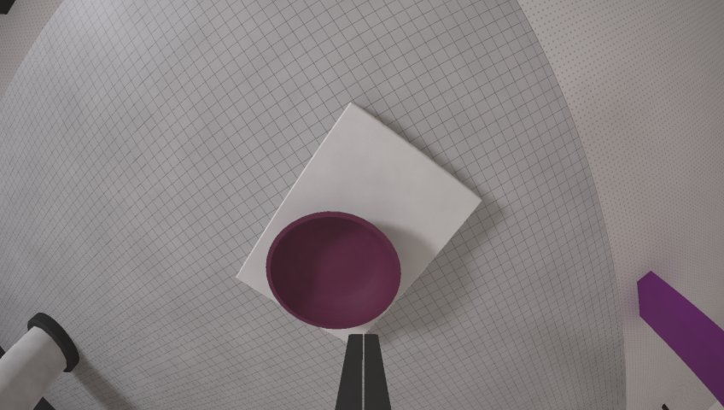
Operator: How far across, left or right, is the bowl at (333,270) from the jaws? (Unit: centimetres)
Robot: 2.1 centimeters to the left.
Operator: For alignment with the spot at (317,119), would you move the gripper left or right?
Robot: Left.
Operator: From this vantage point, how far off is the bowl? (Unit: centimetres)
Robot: 23.2 centimeters.
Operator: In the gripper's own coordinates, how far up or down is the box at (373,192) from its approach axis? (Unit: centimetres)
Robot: 4.4 centimeters up.
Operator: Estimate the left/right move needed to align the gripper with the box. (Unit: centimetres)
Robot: 0.6 centimeters to the right.
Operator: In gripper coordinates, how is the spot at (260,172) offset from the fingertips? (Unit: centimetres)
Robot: 7.4 centimeters to the left, then 5.2 centimeters up, then 10.8 centimeters forward.
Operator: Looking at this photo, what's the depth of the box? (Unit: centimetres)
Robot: 21.8 centimeters.
